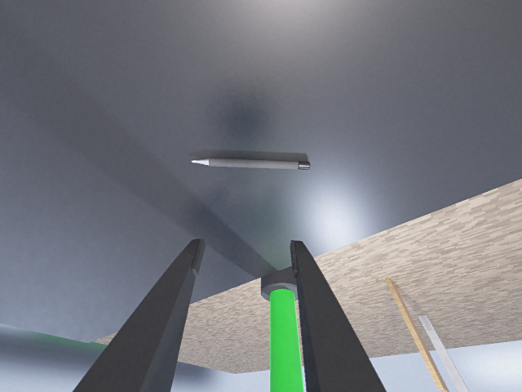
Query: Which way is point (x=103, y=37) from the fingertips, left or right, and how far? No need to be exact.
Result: Left by 5 in.
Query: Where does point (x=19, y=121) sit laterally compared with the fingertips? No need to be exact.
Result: Left by 10 in.
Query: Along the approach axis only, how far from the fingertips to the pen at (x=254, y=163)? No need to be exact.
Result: 5 in.
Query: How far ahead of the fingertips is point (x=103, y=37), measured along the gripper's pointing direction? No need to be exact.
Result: 5 in.
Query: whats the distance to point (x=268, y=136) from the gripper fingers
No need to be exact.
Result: 5 in.
